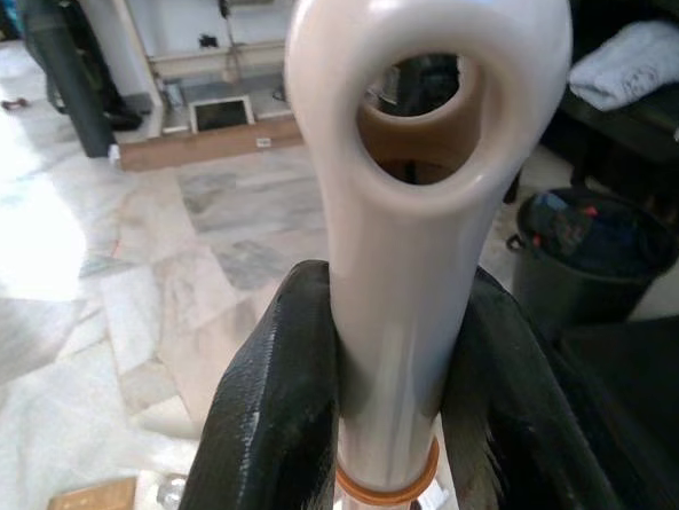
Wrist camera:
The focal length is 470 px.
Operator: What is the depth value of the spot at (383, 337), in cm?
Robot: 6.7 cm
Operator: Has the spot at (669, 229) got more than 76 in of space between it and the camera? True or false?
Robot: false
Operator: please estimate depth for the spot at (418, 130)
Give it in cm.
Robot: 6.8 cm
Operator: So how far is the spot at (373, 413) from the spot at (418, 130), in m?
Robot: 0.048 m
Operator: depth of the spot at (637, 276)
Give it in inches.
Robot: 32.3 in
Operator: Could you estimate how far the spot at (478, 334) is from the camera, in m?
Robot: 0.071 m
